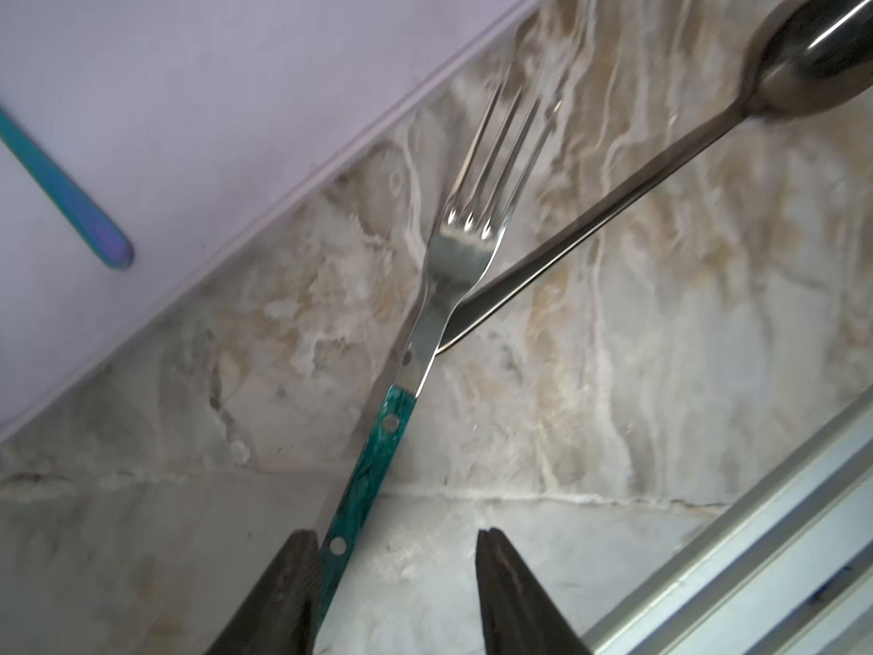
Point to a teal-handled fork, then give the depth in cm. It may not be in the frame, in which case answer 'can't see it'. (460, 249), 14.4 centimetres
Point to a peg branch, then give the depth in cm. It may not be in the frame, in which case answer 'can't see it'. can't see it
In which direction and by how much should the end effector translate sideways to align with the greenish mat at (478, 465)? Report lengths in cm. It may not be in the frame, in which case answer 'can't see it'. can't see it
